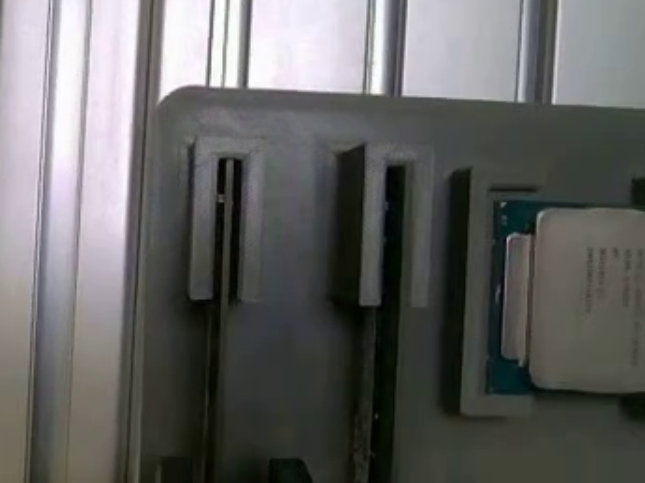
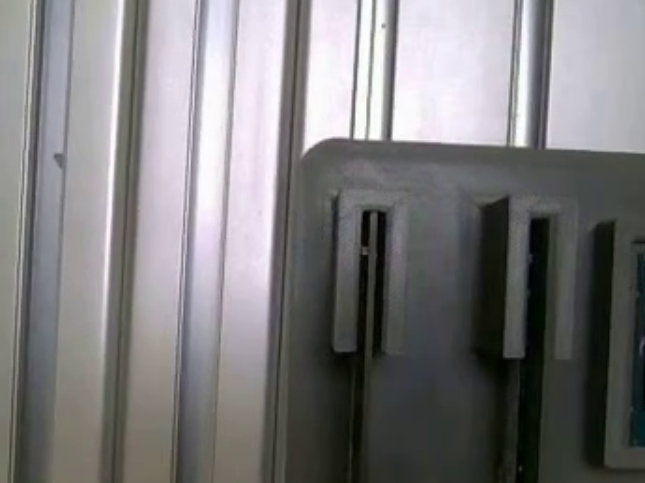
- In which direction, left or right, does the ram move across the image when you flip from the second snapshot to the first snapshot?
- Left.
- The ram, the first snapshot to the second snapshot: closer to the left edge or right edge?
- Right edge.
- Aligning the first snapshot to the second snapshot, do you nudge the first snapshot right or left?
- Right.
